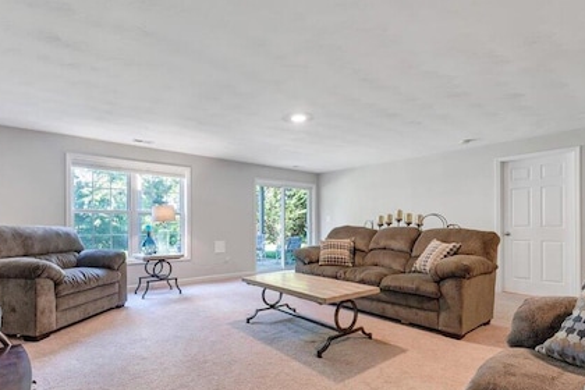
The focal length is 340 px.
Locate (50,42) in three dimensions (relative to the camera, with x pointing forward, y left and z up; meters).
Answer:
(2.17, 1.54, 0.96)

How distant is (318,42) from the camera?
2274 mm

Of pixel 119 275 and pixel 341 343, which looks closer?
pixel 341 343

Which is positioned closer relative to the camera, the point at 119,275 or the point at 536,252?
the point at 119,275

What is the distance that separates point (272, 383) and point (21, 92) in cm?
319

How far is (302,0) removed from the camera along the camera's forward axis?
1864mm

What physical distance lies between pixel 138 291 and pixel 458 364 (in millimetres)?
4077

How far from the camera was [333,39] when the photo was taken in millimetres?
2248

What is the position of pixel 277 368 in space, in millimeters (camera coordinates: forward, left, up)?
(2220, 105, -1190)

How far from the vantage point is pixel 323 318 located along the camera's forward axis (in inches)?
134

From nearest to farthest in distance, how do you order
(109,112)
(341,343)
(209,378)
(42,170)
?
(209,378)
(341,343)
(109,112)
(42,170)

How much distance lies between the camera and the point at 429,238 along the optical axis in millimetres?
3977

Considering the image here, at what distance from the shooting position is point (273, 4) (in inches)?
74.5

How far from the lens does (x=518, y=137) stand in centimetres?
475

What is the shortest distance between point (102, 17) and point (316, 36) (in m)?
1.24

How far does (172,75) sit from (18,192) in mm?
2826

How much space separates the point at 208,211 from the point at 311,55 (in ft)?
12.5

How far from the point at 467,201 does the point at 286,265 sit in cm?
351

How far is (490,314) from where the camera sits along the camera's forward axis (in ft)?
11.1

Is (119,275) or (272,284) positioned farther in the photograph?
(119,275)

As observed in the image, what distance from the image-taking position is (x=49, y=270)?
272 cm

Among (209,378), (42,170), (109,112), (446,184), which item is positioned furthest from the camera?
(446,184)

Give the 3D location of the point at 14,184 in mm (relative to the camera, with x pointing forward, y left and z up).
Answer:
(3911, 3352, 113)
